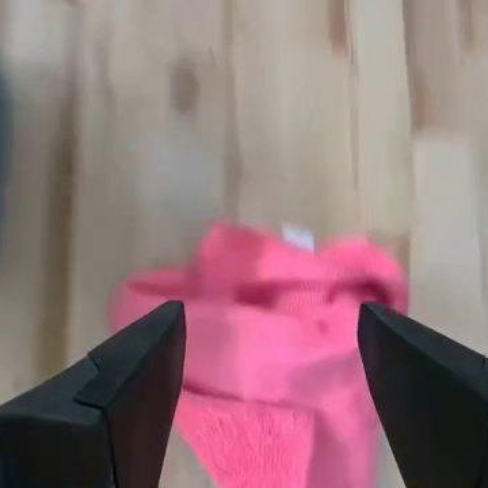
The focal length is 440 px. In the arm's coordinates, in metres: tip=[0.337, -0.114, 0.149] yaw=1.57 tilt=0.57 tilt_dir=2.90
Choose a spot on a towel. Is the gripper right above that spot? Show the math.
Towel: pixel (255, 372)
Going straight down, the gripper lands at: (225, 331)
Error right in the picture: about 0.015 m
Error up in the picture: about -0.020 m
Picture right, in the arm's axes = (cos(yaw), sin(yaw)) = (cos(1.57), sin(1.57)) = (0.001, 1.000)
Picture up, in the arm's axes = (-sin(yaw), cos(yaw)) = (-1.000, 0.001)
Move = error right * picture right + error up * picture up = 0.015 * (0.001, 1.000) + (-0.020) * (-1.000, 0.001) = (0.020, 0.015) m
New position = tip + move = (0.337, -0.114) + (0.020, 0.015) = (0.357, -0.099) m
Length of the move = sqrt(0.020^2 + 0.015^2) = 0.025 m
Lined up (within 0.02 m)? 0.025 >= 0.02, so no
